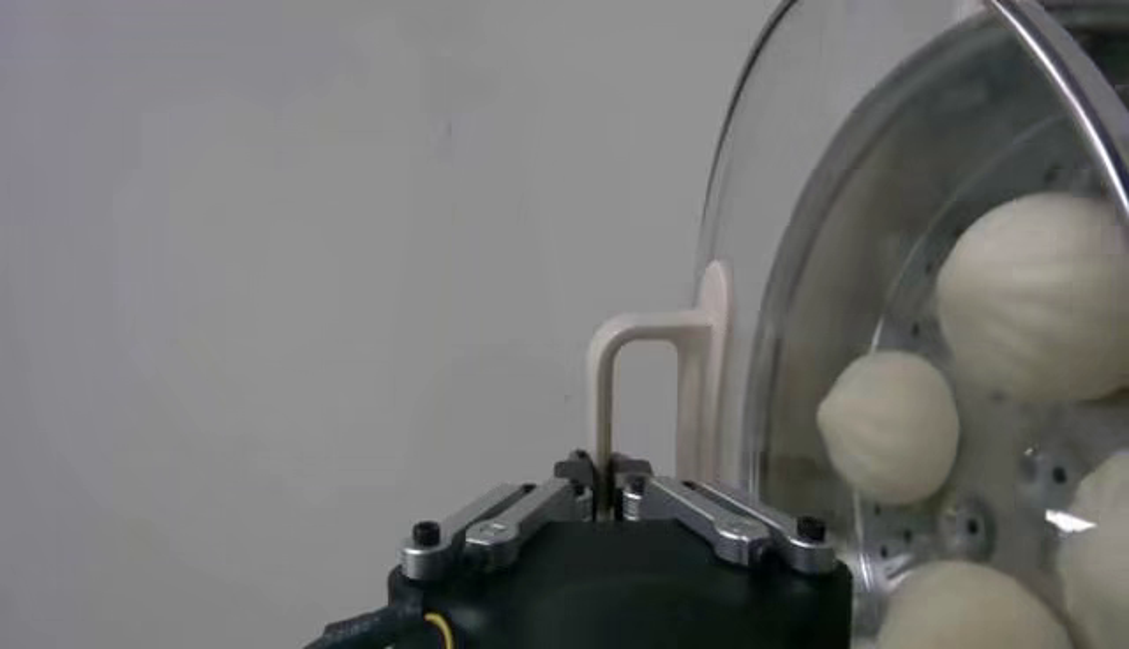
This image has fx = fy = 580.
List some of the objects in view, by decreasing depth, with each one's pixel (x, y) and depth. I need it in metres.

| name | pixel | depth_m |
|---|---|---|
| white steamed bun | [889, 425] | 0.275 |
| white steamed bun | [953, 604] | 0.222 |
| white steamed bun | [1032, 298] | 0.192 |

